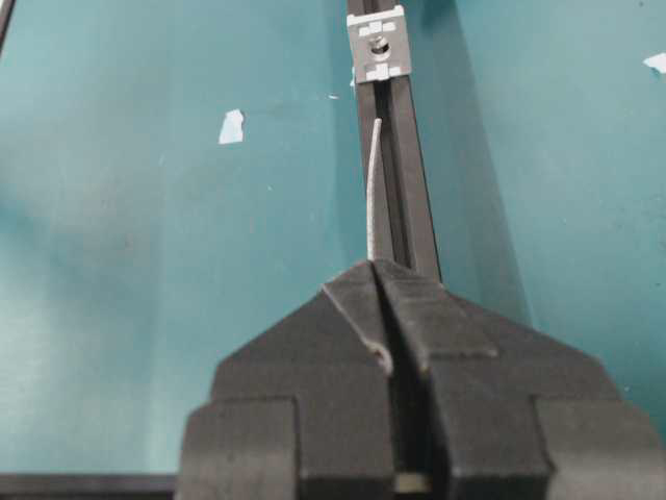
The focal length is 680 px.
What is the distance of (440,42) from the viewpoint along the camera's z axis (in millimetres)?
296

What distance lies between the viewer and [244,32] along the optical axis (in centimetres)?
32.1

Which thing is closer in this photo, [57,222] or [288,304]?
[288,304]

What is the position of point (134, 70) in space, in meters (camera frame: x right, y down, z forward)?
(-0.092, -0.090, 0.322)

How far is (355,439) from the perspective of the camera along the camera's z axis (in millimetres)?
73

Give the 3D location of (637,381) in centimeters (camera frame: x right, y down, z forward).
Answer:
(9.4, 3.7, 20.5)

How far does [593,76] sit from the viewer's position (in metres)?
0.27

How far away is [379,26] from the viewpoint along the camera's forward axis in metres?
0.22

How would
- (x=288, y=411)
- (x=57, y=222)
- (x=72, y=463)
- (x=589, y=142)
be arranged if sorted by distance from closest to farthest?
(x=288, y=411), (x=72, y=463), (x=589, y=142), (x=57, y=222)

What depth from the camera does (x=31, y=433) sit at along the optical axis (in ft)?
0.77

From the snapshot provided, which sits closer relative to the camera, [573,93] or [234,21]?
[573,93]

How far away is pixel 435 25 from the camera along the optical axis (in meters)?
0.30

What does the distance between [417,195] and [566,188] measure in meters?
0.07

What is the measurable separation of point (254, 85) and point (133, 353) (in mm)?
131

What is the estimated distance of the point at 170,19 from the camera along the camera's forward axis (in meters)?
0.34

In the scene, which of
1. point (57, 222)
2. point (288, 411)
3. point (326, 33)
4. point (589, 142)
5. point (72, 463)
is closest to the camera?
point (288, 411)

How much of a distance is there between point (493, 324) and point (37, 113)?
0.930ft

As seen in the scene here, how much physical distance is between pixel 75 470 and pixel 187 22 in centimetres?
21.7

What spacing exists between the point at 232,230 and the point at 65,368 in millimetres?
79

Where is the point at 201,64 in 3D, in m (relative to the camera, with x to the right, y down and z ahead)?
(-0.059, -0.091, 0.316)

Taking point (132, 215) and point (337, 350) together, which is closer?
point (337, 350)

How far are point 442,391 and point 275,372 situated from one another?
0.02m

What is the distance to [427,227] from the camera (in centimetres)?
20.5
